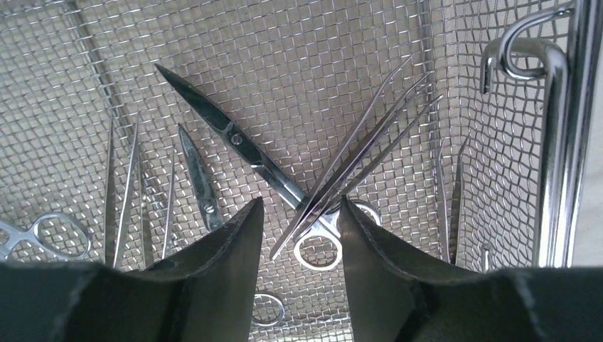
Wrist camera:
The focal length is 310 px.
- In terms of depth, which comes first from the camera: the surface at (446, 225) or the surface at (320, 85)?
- The surface at (320, 85).
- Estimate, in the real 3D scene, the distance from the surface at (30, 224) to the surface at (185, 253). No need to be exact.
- Around 6in.
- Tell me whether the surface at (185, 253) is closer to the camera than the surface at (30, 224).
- Yes.
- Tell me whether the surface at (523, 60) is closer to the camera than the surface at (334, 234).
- Yes.
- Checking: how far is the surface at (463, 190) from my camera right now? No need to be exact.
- Around 7in.
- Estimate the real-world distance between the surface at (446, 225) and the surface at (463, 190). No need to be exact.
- Around 1in.
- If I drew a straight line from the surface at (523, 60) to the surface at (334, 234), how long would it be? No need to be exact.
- Around 5in.
